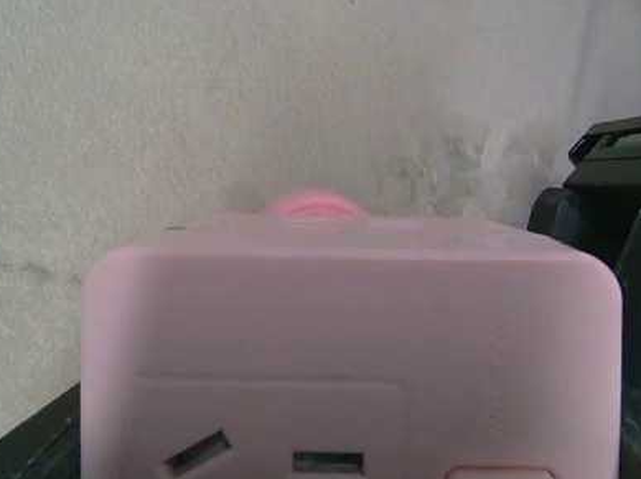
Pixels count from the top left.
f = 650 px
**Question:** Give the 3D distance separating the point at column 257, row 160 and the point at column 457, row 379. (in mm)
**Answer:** 116mm

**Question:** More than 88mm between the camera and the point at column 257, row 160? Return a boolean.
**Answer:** true

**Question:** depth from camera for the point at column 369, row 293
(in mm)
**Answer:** 69mm

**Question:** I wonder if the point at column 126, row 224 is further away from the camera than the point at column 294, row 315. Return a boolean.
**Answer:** true

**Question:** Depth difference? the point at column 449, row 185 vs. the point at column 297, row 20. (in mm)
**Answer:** 33mm

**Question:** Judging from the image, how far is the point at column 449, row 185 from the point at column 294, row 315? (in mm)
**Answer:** 155mm

